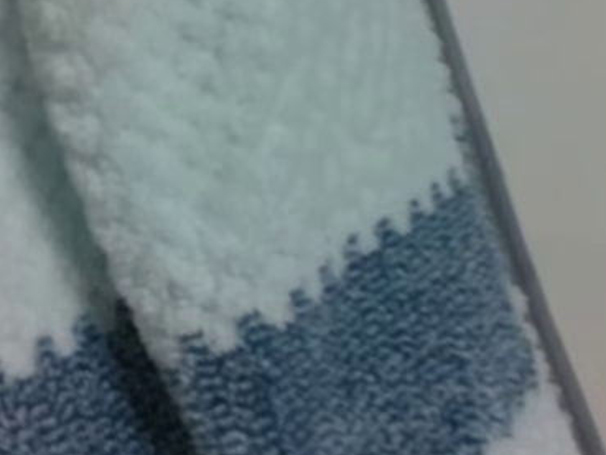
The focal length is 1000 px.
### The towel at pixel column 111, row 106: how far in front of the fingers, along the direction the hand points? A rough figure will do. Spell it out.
Five centimetres.

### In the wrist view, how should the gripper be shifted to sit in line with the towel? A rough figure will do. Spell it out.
Left by three centimetres / up by two centimetres.

